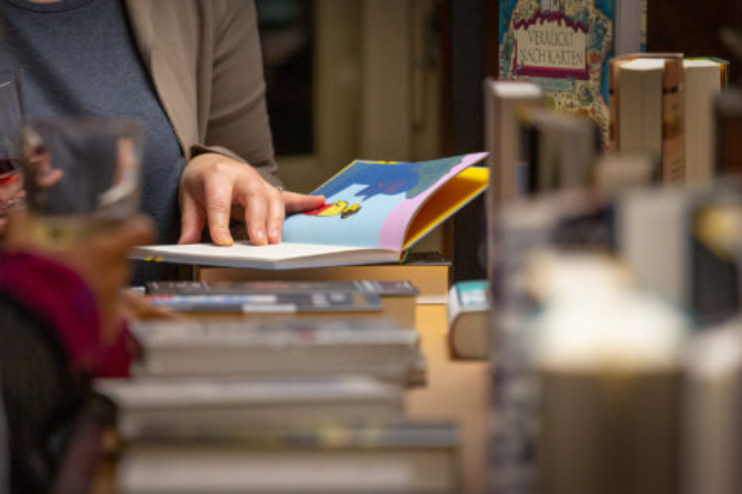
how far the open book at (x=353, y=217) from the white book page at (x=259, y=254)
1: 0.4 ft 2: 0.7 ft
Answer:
1
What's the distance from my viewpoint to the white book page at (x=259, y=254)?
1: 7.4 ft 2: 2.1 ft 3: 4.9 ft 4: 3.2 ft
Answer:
3
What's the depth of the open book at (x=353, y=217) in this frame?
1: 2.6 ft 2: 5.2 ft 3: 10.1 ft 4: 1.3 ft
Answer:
2
